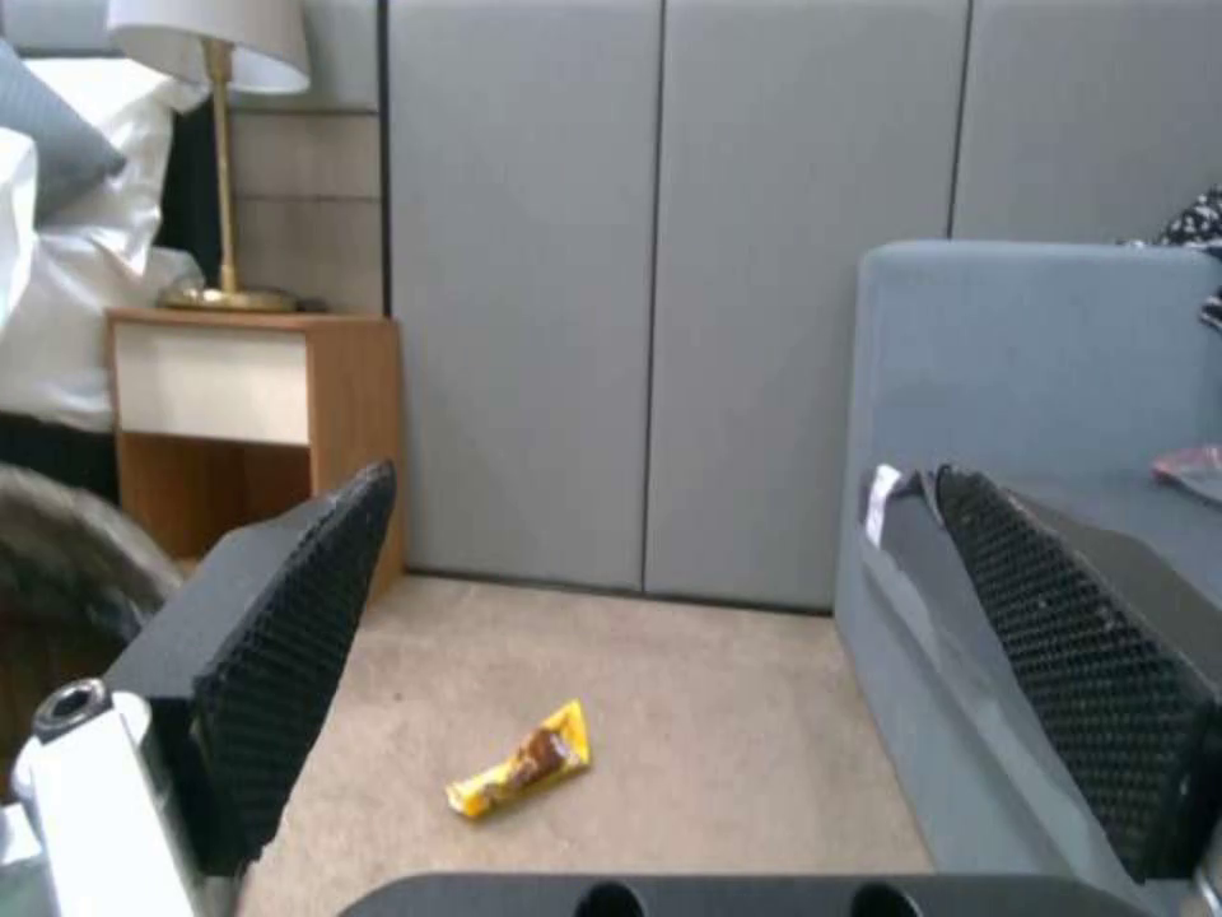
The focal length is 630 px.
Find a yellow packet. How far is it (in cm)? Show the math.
Pixel: (521, 762)
Edge pixels: (462, 817), (589, 727)
Span in pixels = √((589 - 462)² + (817 - 727)²) = 156 px
Actual span ≈ 19.5 cm
Distance = focal length × actual span / span in pixels = 630 × 19.5 / 156 = 78.8 cm
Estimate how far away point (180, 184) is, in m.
1.309
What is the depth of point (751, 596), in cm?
134.8
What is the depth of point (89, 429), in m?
1.070
